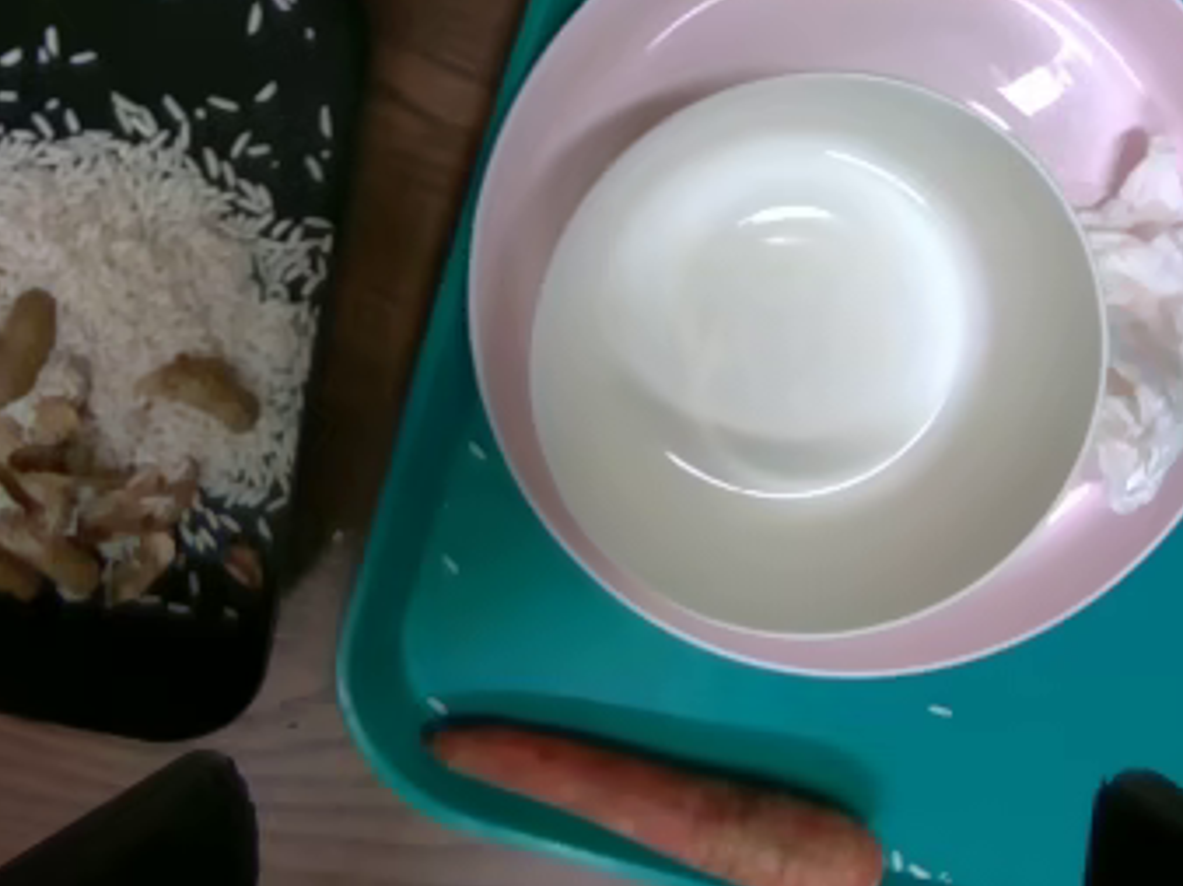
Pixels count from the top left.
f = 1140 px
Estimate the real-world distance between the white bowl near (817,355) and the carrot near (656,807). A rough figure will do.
around 12 cm
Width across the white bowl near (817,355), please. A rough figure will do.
around 13 cm
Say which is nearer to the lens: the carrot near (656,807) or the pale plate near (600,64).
the pale plate
